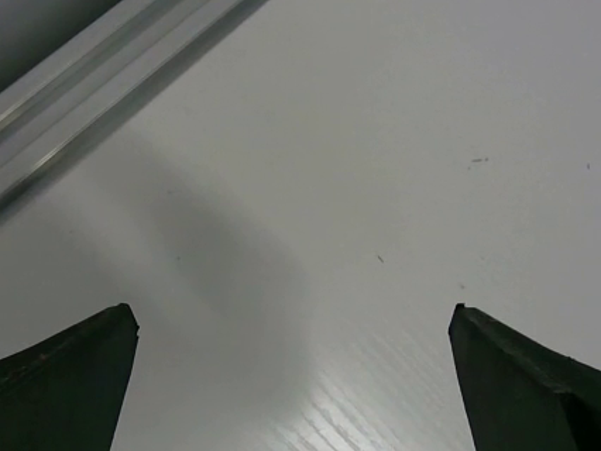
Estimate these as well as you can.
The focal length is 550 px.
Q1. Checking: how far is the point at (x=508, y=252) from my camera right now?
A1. 269 millimeters

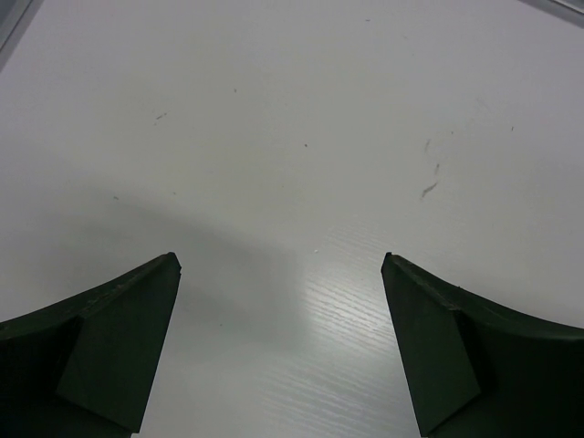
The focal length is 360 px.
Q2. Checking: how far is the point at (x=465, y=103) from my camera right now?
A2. 314 millimeters

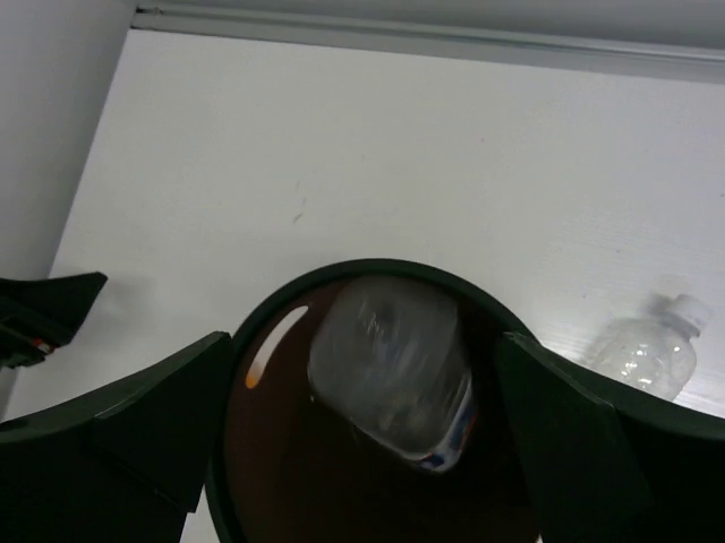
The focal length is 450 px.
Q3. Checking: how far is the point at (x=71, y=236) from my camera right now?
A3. 618 millimeters

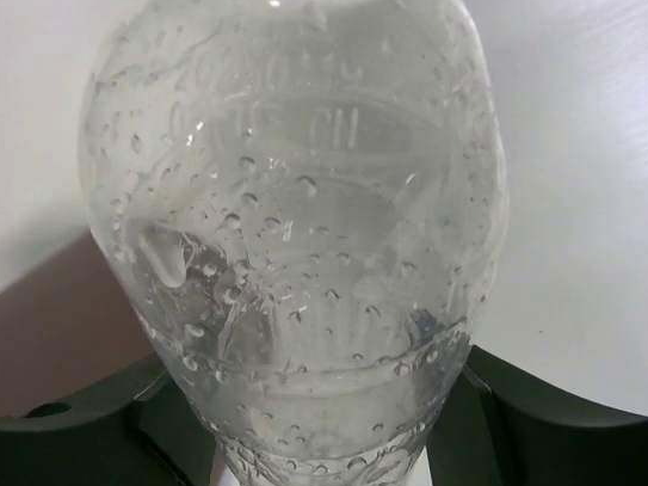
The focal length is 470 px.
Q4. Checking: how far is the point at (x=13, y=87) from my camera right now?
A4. 271 millimeters

